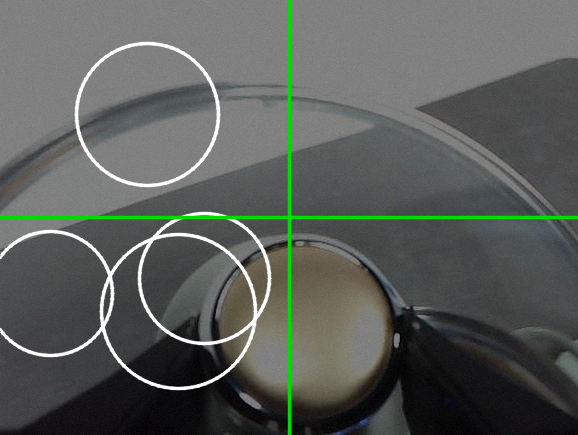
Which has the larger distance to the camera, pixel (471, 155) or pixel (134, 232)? Pixel (134, 232)
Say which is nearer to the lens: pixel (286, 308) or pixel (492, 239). Pixel (286, 308)
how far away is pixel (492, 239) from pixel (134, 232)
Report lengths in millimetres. 479 millimeters
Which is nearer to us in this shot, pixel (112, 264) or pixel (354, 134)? Pixel (112, 264)
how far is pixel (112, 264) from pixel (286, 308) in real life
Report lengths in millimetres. 645 millimeters
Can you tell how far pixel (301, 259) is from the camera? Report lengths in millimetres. 115 millimeters
